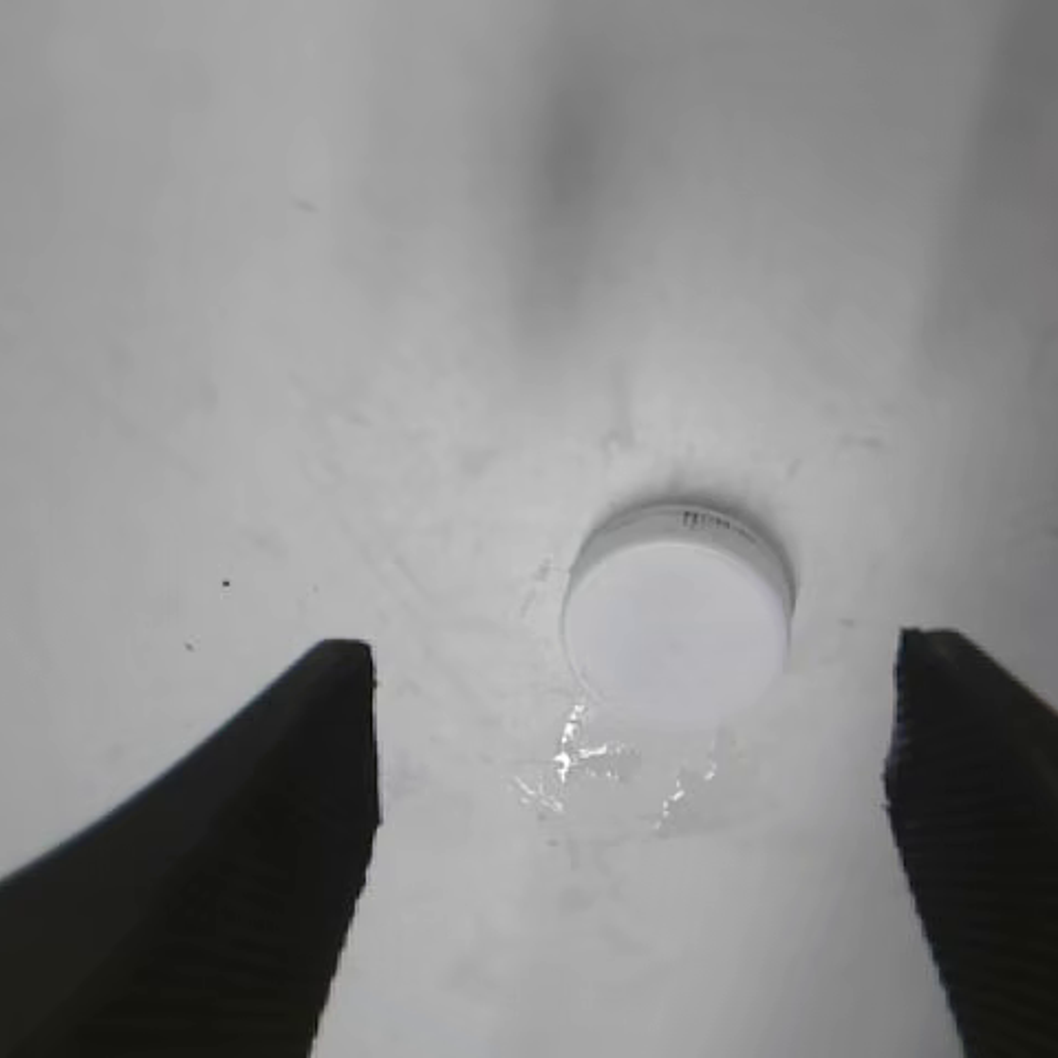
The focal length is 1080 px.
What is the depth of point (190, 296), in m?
0.173
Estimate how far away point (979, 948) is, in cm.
9.6
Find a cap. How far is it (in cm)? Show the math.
Location: (631, 653)
Edges: (560, 614), (792, 614)
Size in the image = 792 - 560 = 232 px
Physical size ≈ 3.9 cm
Depth = focal length × physical size / size in the image = 1080 × 3.9 / 232 = 18.2 cm
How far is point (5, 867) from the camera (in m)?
0.228
